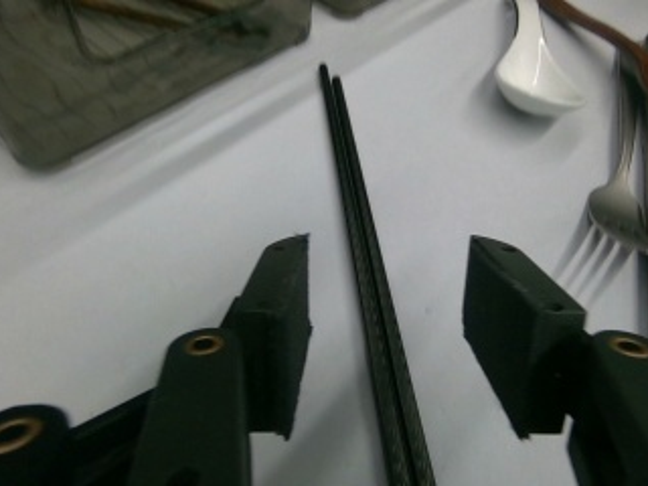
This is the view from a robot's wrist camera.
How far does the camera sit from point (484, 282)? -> It's roughly 8.9 centimetres from the lens.
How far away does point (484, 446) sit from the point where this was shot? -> Depth: 12.2 centimetres.
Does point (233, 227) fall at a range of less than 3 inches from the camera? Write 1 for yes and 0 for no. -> 0
